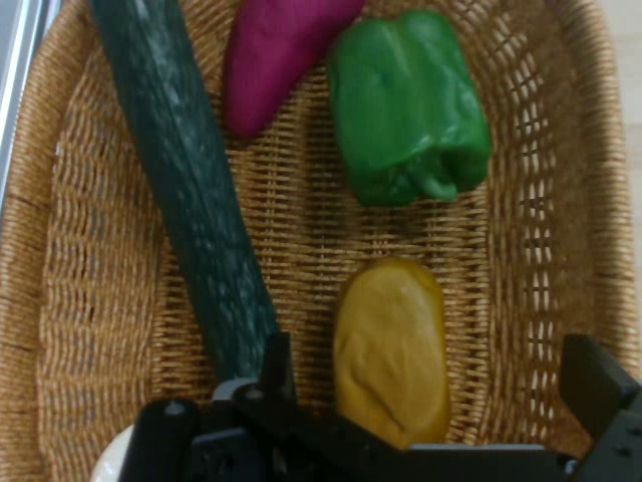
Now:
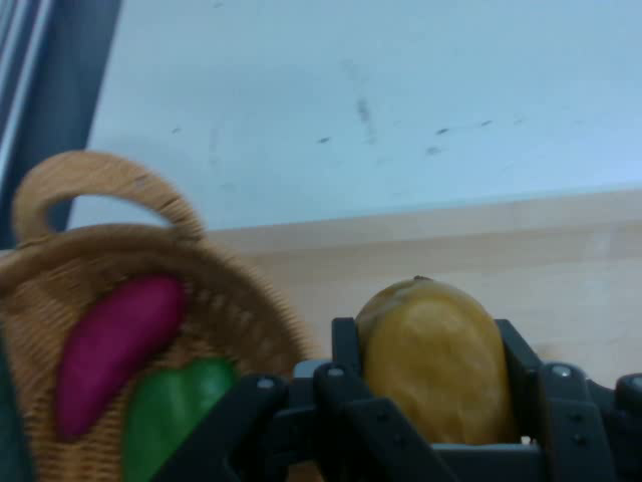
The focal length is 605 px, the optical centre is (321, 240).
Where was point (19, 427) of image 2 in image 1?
[203, 92]
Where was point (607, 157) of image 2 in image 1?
out of view
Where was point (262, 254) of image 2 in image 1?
out of view
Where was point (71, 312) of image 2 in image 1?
out of view
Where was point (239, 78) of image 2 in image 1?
out of view
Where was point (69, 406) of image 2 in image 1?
[247, 89]
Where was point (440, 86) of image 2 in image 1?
out of view
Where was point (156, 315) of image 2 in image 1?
out of view
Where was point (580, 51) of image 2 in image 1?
out of view
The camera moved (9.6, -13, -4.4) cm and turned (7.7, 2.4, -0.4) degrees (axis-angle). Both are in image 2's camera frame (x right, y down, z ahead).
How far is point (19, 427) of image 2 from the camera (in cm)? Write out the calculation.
Same point in image 1: (203, 92)
Lens distortion: small
Corrected for the turn = (203, 92) rotated by (-7.7, -2.4, 0.4) degrees = (180, 174)
Parallax in y = 174 − 427 = -253 px
Pixels from centre = 174 − 240 = -66 px
Depth = (focal length × move down − pixels from centre × move ahead) ÷ parallax = (605 × (-13) − (-66) × (-4.4)) ÷ (-253) = (-7865 − 290.4) ÷ (-253) = -8155.4 ÷ (-253) = 32.2 cm
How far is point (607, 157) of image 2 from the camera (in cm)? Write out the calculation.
Same point in image 1: out of view, so can't triangulate
Estimated depth ≈ 39.5 cm
